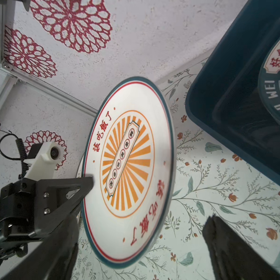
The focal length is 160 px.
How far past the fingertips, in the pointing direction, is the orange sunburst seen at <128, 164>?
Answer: 7.4cm
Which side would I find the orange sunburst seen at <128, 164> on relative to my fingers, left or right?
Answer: left
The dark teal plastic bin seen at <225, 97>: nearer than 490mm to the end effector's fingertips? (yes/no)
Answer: yes
